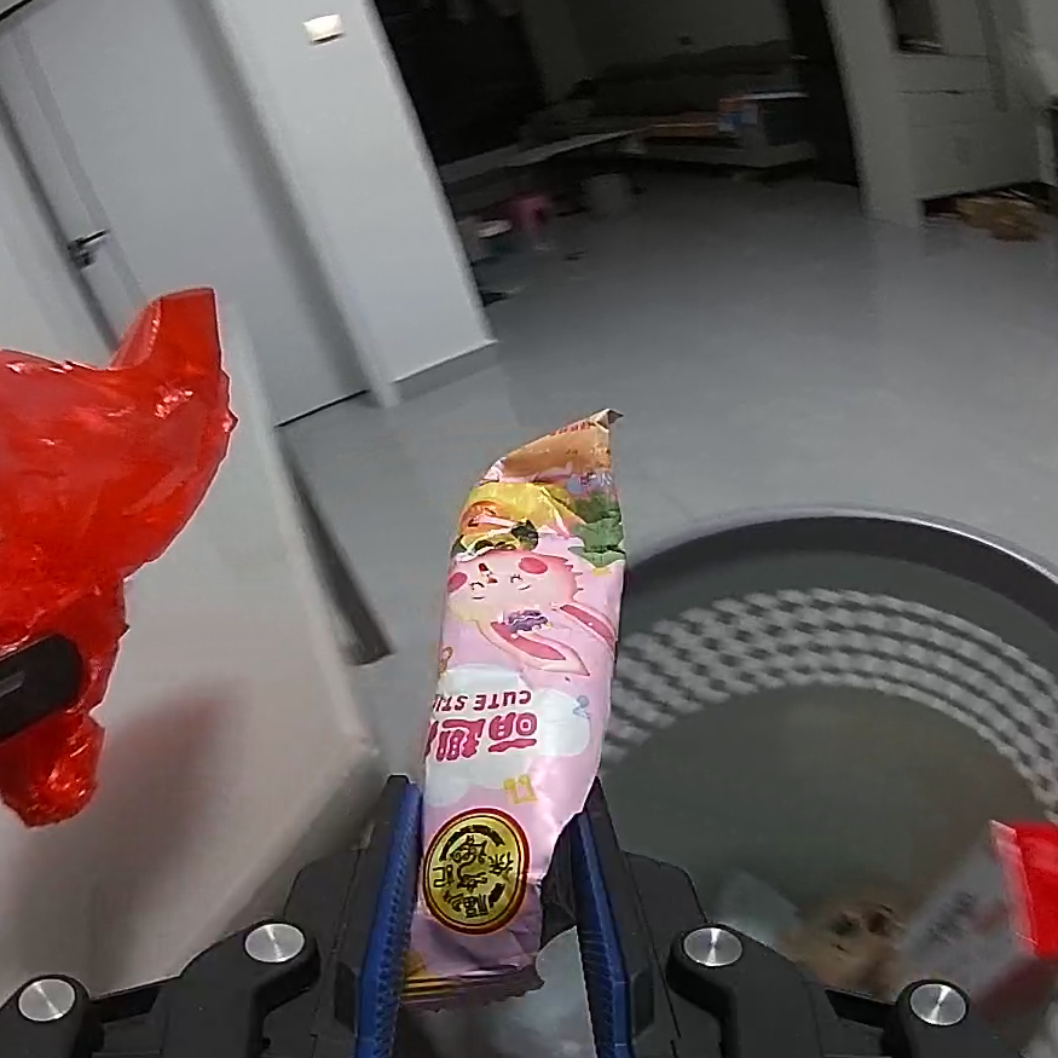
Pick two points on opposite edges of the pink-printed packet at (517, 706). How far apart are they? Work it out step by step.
Actual span ≈ 2.9 cm
Endpoints: (435, 696), (606, 717)
Span in pixels = sqrt((606 - 435)^2 + (717 - 696)^2) = 172 px
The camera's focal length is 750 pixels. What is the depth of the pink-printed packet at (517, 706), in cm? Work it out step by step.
Distance = focal length * actual span / span in pixels = 750 * 2.9 / 172 = 12.6 cm
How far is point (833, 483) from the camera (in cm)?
144.9
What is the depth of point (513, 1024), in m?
0.17
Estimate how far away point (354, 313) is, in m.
2.27
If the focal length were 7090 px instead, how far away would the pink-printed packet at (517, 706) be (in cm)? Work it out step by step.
Distance = focal length * actual span / span in pixels = 7090 * 2.9 / 172 = 119.5 cm
